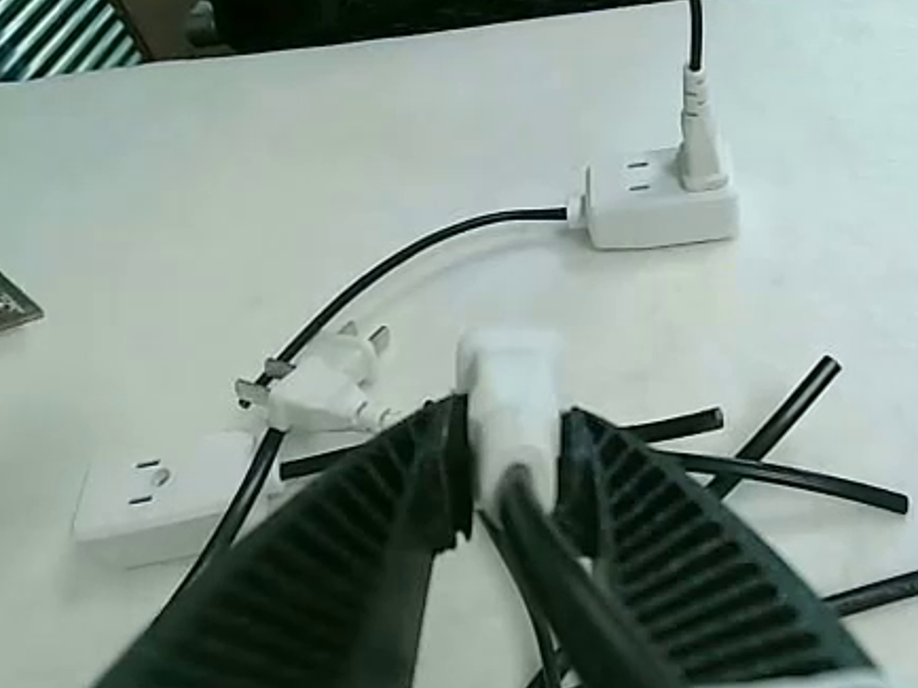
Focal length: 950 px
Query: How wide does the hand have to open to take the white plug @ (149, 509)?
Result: 2.7 centimetres
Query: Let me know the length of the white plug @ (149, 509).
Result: 4.5 centimetres
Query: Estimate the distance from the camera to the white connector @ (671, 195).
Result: 29.3 centimetres
